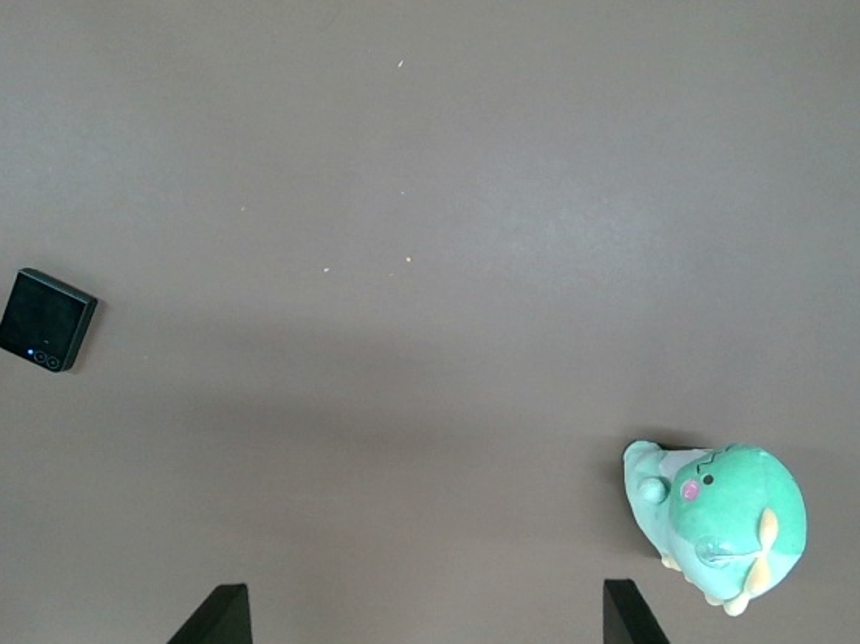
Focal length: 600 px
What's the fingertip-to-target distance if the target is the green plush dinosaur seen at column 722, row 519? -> 36.0 centimetres.
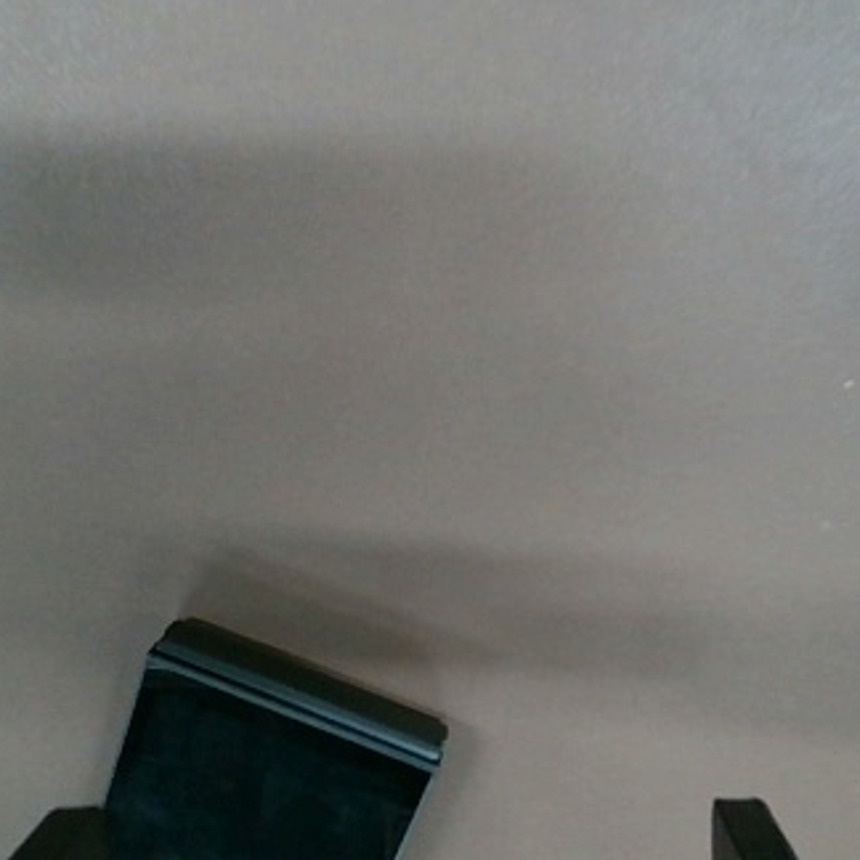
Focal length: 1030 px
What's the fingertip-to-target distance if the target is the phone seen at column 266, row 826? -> 9.3 centimetres.
